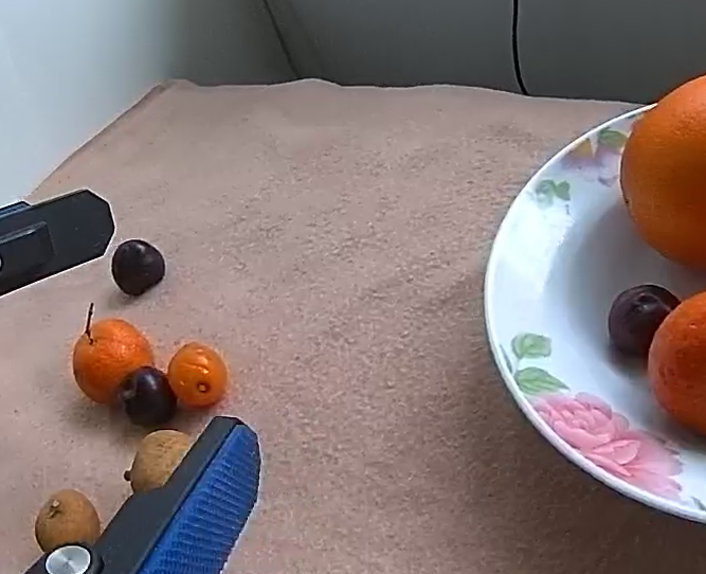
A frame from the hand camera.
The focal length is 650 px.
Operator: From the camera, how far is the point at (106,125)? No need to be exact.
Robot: 0.49 m
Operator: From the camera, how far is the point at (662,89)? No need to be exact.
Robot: 0.41 m
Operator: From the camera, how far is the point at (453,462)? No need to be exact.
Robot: 0.20 m
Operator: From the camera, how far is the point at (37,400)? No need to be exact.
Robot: 0.30 m
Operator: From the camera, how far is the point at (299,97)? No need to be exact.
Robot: 0.41 m
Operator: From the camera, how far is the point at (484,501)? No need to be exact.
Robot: 0.19 m
